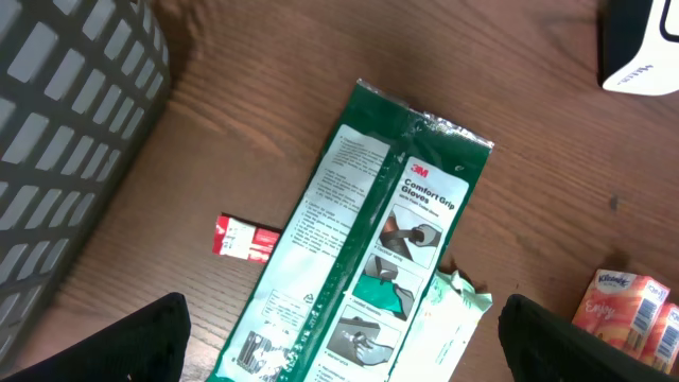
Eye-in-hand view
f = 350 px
**Question:** Quick sanity check: is the small red packet located at [246, 240] closer than 100 mm to the end effector tips? Yes or no?
**Answer:** No.

**Question:** Aligning with the green glove package located at [324, 324]. Lateral correction? Vertical correction? Tell me briefly.
**Answer:** Move the gripper 14 mm left and 151 mm down.

**Question:** How far past the fingertips, in the pointing direction, is the green glove package located at [324, 324]? Tell me briefly.
**Answer:** 136 mm from the fingertips.

